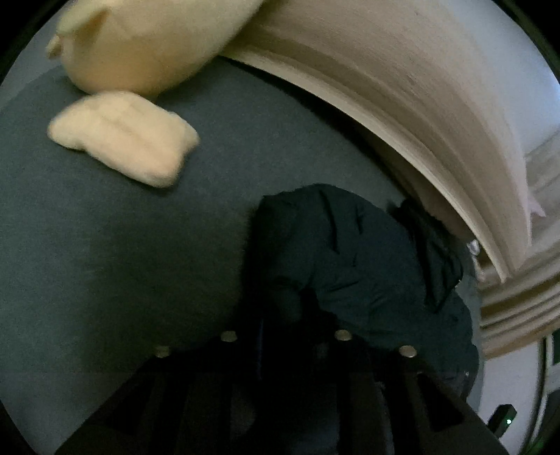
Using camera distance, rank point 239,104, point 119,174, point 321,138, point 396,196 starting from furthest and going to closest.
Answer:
point 396,196, point 321,138, point 239,104, point 119,174

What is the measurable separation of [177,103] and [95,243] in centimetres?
12.8

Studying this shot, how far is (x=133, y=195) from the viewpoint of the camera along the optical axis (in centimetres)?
9.8

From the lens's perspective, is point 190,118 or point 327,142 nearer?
point 190,118

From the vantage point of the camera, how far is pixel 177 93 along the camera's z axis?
0.14 meters

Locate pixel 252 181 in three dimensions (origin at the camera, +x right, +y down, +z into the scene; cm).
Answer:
(-1.8, -4.0, 14.4)

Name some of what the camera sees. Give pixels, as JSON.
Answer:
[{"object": "cover", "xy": [105, 263]}, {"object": "yellow plush toy", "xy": [147, 46]}, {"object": "beige headboard", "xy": [420, 105]}]

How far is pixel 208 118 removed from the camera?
148 millimetres

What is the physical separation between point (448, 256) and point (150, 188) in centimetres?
31.7

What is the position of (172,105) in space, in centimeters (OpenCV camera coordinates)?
(-8.6, -10.8, 13.3)

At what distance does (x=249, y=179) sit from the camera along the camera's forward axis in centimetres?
14.4

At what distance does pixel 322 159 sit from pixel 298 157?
1.48 inches

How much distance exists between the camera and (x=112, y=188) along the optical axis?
3.56 inches

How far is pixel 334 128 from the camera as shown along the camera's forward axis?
26.8 centimetres

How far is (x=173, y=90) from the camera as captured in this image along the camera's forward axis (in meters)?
0.14

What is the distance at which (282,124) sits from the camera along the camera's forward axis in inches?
7.85

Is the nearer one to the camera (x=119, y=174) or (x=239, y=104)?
(x=119, y=174)
